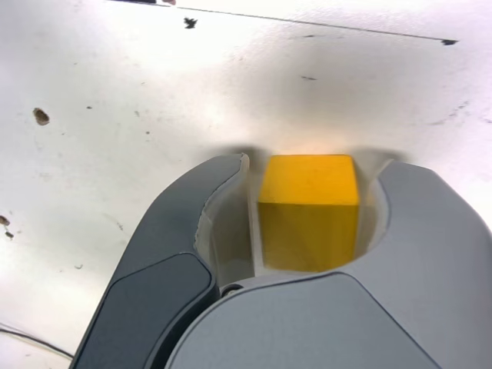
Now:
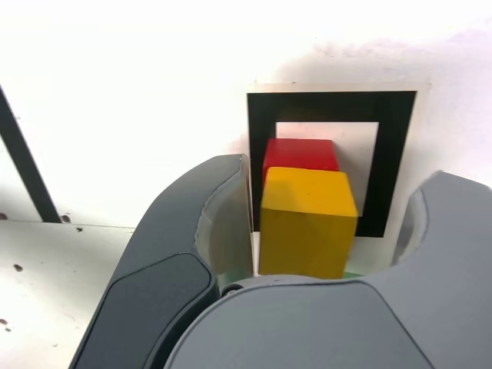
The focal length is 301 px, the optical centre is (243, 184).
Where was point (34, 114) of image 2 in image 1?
out of view
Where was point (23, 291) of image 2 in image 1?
[43, 168]
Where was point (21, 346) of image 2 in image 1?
[26, 262]
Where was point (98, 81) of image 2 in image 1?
out of view
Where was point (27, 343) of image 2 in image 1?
[36, 259]
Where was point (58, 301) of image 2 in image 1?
[100, 192]
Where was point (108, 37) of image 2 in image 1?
out of view
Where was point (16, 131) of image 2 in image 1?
out of view
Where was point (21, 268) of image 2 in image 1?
[46, 118]
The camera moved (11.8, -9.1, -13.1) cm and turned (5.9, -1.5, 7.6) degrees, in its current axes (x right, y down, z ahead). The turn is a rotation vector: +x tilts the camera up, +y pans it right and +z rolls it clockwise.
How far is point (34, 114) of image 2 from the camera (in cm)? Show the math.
Same point in image 1: out of view, so can't triangulate
Depth ≈ 21.2 cm
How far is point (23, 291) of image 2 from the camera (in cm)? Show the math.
Same point in image 1: (43, 168)
Lens distortion: small
With the camera's turn undone = (43, 168) rotated by (-5.9, 1.5, -7.6) degrees = (55, 225)
Shift in y = 225 − 291 = -66 px
Pixels from centre = 225 − 184 = 41 px
Depth = (focal length × move down − pixels from centre × move ahead) / shift = (301 × (-9.1) − 41 × (-13.1)) / (-66) = (-2739.1 − (-537.1)) / (-66) = -2202 / (-66) = 33.4 cm
